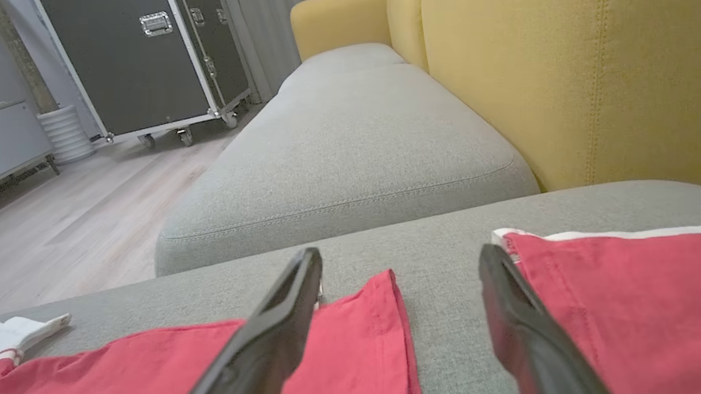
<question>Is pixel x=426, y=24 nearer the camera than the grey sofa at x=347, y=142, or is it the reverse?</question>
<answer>The grey sofa at x=347, y=142</answer>
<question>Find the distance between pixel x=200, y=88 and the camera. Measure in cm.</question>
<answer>245.5 centimetres</answer>
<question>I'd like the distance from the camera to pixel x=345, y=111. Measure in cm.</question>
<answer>82.4 centimetres</answer>
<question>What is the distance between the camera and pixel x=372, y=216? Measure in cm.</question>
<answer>50.8 centimetres</answer>
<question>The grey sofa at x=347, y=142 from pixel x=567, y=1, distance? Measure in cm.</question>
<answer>35.0 centimetres</answer>
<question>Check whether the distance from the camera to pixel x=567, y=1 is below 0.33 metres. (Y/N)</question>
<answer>N</answer>
